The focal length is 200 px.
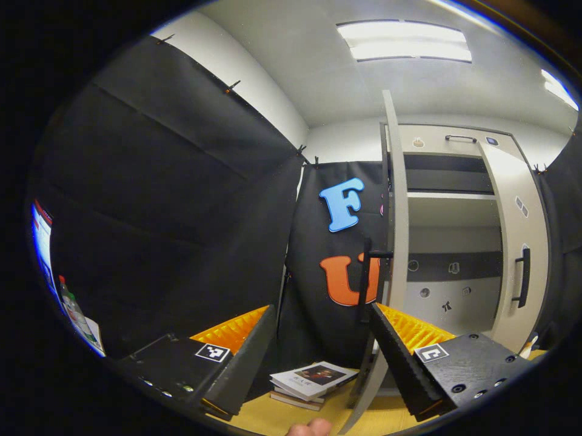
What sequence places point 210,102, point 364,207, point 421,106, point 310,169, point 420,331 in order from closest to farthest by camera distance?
point 420,331 → point 210,102 → point 364,207 → point 310,169 → point 421,106

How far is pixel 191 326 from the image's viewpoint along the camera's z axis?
514 millimetres

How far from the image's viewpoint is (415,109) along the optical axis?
1.446 metres

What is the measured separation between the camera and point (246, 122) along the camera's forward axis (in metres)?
0.786

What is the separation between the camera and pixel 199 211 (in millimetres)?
626

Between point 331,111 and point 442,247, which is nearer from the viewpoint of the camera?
point 442,247

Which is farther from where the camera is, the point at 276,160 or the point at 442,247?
the point at 276,160

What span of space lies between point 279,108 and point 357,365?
2230mm

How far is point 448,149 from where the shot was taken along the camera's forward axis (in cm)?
38.7

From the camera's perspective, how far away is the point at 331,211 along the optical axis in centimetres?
102.3

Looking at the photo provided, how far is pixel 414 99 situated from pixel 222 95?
1849 millimetres

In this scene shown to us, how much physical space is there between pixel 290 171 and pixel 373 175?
490mm

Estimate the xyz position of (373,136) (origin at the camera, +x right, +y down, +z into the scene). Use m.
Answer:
(0.792, -0.941, 1.653)

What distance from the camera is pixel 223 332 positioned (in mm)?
97

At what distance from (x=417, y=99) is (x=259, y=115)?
1.690 meters

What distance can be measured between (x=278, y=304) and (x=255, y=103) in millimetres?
1601

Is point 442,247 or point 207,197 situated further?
point 207,197

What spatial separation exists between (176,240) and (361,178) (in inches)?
39.25

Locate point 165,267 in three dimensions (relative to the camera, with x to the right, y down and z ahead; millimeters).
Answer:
(-403, 171, 500)

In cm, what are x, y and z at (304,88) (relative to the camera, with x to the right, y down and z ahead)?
(5.7, -148.2, 153.8)

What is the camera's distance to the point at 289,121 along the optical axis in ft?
5.730

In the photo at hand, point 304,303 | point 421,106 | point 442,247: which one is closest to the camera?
point 442,247

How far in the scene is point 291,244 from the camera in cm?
99.3
